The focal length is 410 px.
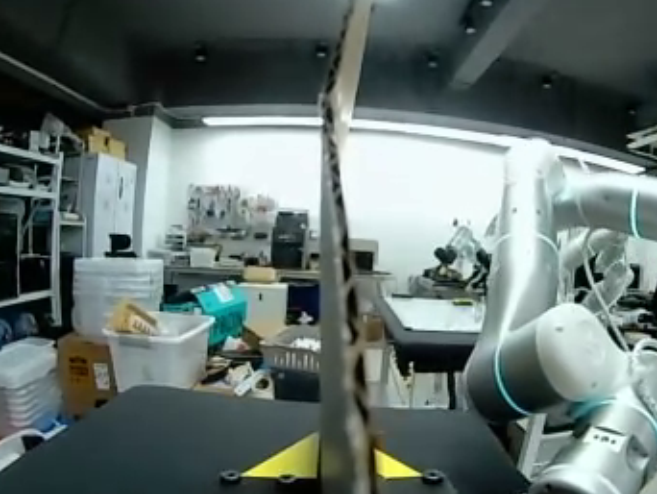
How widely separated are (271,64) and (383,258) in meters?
2.78

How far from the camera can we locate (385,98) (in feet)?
14.97

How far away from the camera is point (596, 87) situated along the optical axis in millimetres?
4057

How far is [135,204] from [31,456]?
4.58 m

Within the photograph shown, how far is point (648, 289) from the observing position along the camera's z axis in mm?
4951

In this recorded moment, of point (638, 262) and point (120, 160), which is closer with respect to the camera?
point (120, 160)

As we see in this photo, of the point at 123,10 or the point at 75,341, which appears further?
the point at 123,10

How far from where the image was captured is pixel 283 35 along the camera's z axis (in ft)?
13.35

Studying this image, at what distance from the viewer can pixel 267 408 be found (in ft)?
2.19

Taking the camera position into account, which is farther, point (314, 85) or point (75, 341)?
point (314, 85)

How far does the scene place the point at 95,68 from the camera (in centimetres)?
362.5

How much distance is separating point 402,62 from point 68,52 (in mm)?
3748

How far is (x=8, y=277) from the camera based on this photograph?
243.9 cm

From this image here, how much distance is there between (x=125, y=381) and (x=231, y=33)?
4002 mm

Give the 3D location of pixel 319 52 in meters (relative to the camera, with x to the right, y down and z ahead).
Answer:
(-0.110, -2.333, 4.471)

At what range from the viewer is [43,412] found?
4.686ft

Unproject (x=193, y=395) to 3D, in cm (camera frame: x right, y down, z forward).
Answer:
(-25.7, 27.3, 69.7)

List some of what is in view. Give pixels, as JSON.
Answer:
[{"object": "cardboard", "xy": [342, 321]}]
